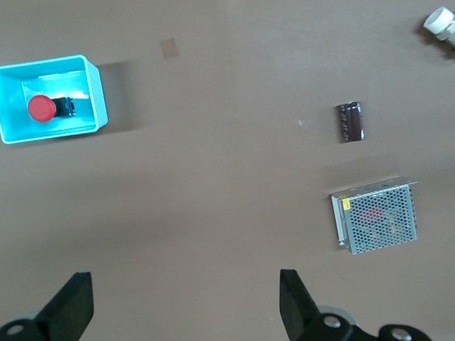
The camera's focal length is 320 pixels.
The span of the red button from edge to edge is 3.9 centimeters.
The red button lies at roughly 44.5 centimeters from the camera.
